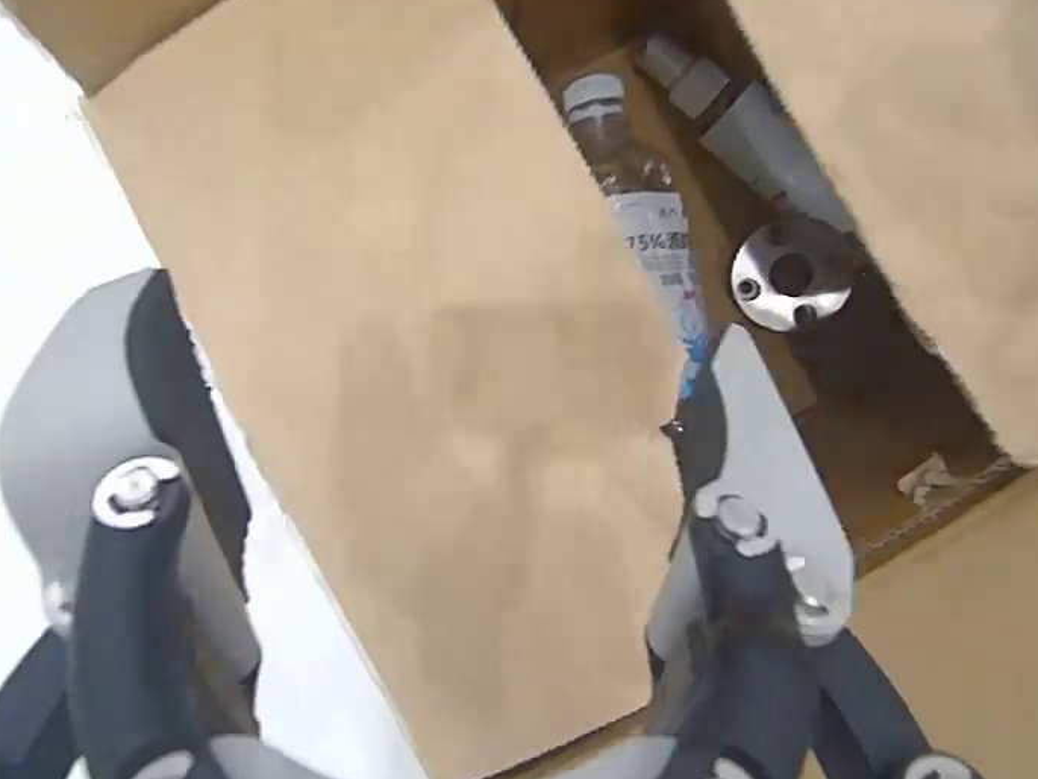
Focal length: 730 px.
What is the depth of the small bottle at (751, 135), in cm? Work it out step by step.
Physical span: about 11.2 cm
Edge pixels: (676, 44), (820, 220)
Span in the image = sqrt((820 - 676)^2 + (220 - 44)^2) = 227 px
Depth = focal length * physical span / span in the image = 730 * 11.2 / 227 = 36.0 cm
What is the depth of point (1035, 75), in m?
0.218
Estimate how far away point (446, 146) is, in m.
0.206
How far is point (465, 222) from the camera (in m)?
0.202
